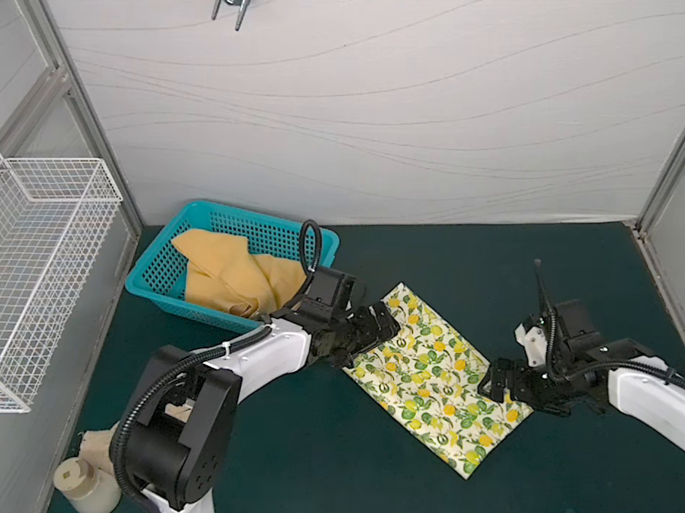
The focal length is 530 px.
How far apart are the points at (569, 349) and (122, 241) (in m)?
1.004
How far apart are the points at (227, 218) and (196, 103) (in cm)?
24.2
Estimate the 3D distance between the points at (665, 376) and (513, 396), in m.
0.250
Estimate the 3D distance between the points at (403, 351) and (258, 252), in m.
0.393
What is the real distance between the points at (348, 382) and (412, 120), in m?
0.519
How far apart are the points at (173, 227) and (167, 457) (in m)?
0.707
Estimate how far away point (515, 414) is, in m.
0.929
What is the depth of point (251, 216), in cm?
114.5
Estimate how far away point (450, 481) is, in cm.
87.7
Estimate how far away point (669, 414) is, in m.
0.553
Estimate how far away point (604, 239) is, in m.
1.246
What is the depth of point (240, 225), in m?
1.146
